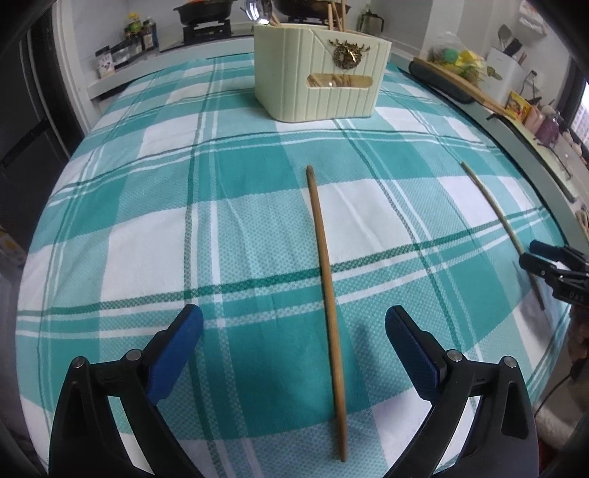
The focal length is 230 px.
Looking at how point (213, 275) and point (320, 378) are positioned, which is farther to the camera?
point (213, 275)

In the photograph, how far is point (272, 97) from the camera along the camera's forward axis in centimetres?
23.6

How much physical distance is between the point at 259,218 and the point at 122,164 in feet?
0.650

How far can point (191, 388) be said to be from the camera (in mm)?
104

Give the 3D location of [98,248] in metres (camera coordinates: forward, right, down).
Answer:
(0.146, -0.171, 0.004)

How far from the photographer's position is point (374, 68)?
0.211 metres

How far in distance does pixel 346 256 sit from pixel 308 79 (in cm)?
20.0

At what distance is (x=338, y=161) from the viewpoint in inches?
8.39

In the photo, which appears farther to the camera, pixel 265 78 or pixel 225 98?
pixel 225 98

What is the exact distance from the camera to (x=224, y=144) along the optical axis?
0.725 feet

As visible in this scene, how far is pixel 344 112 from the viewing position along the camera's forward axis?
260 mm

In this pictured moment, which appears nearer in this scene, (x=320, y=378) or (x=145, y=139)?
(x=320, y=378)

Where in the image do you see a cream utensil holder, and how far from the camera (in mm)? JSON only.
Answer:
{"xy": [320, 85], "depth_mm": 218}

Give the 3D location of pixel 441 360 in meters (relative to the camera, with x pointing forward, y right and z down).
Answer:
(0.063, 0.056, 0.044)

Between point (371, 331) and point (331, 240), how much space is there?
0.070m

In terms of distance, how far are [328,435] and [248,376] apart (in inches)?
2.34

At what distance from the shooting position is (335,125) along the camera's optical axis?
0.257m

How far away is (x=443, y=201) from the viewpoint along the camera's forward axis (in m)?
0.199
